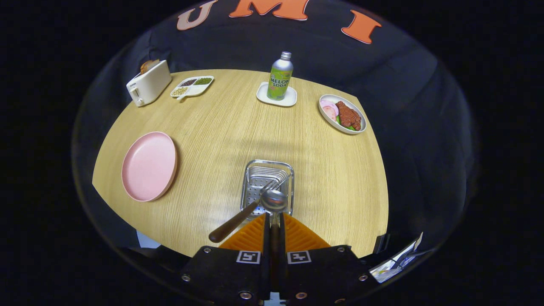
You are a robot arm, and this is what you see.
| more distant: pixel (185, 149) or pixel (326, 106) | pixel (326, 106) |
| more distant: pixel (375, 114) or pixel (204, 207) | pixel (375, 114) |
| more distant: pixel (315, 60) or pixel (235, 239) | pixel (315, 60) |
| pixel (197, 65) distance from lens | 21.5 inches |
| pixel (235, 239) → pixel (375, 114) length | 37.2 inches |
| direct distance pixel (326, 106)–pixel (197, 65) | 30.9 inches |
